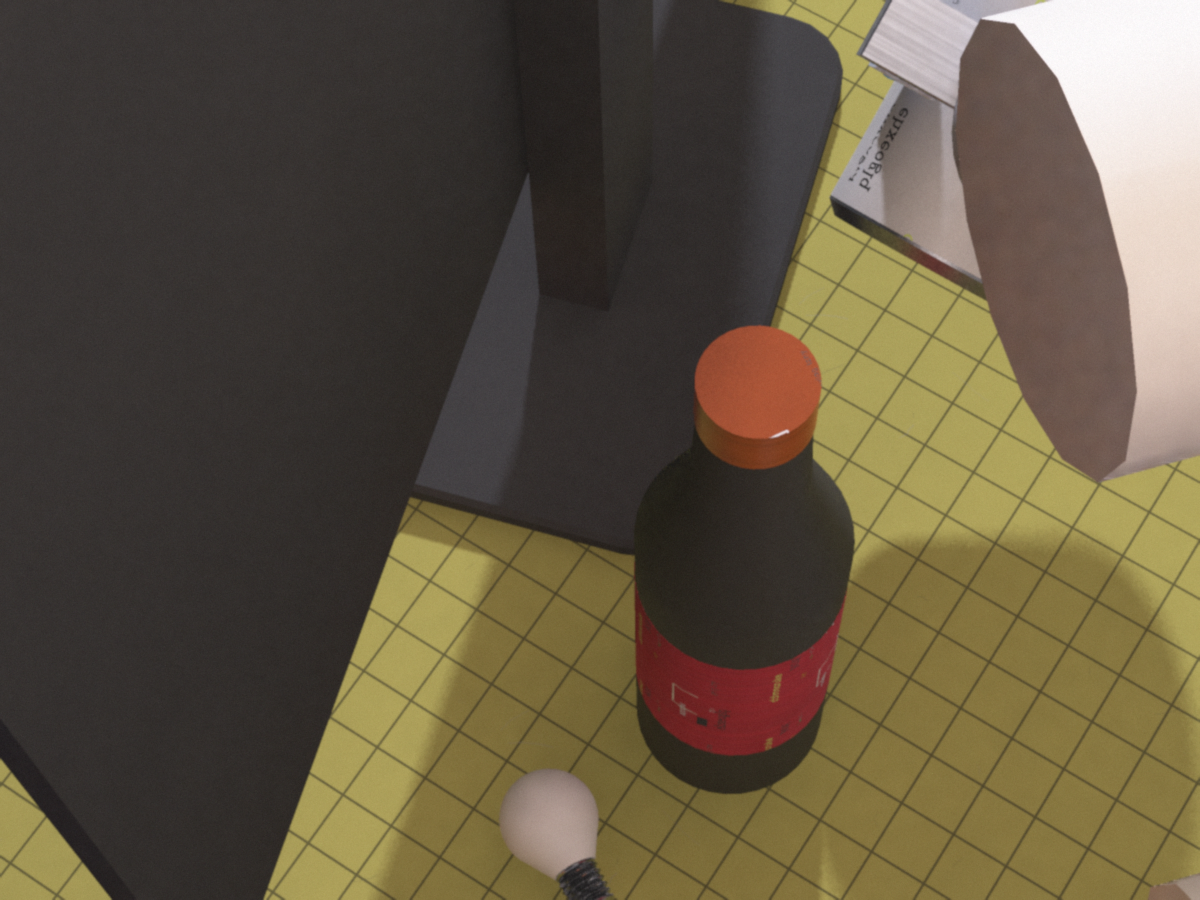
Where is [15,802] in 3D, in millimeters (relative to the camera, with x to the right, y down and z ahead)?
(-187, 113, 766)

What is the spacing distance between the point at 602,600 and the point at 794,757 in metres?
0.09

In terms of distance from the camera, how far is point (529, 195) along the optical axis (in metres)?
0.85

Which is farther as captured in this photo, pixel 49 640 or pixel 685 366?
pixel 685 366

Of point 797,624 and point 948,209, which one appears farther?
point 948,209

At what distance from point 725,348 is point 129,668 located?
163 mm

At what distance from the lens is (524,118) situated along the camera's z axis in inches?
28.75

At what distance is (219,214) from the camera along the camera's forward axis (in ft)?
1.56

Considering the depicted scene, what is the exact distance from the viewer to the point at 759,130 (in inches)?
33.73

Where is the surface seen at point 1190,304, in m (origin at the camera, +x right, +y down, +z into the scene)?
(0.116, -0.029, 0.472)

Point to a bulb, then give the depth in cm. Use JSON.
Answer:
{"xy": [555, 831], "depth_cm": 72.9}

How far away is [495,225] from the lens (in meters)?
0.74

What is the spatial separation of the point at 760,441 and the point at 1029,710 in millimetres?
249

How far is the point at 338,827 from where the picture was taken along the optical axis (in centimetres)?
76.0

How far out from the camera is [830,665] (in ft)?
2.32

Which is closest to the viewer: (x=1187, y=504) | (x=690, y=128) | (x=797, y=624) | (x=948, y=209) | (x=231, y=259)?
(x=231, y=259)

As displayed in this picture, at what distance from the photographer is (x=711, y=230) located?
2.754 feet

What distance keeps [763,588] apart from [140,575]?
19.3cm
